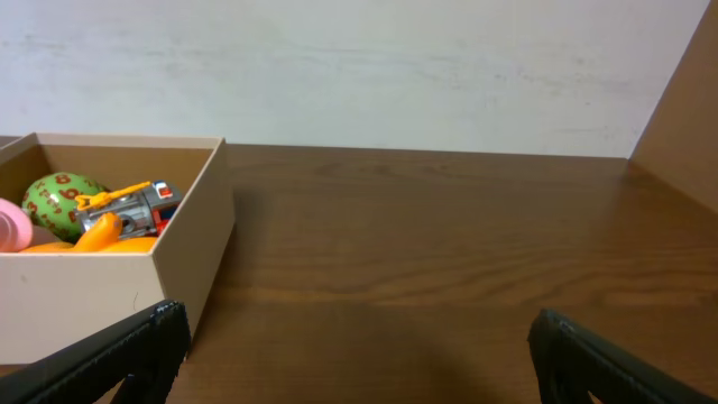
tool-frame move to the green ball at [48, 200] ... Left 27.8 cm, then down 6.3 cm, then forward 22.1 cm.
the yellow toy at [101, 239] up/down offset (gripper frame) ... Down 7.2 cm.
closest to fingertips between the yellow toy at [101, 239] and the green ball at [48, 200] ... The yellow toy.
